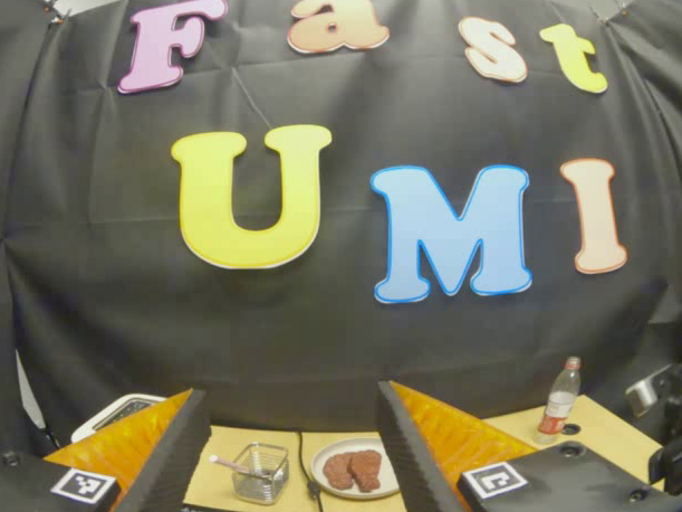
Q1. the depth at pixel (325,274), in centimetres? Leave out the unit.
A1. 71.6

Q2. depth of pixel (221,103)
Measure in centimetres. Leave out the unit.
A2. 75.4

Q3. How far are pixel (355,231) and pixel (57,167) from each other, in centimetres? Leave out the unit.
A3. 78.2

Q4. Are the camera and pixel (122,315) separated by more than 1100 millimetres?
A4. no

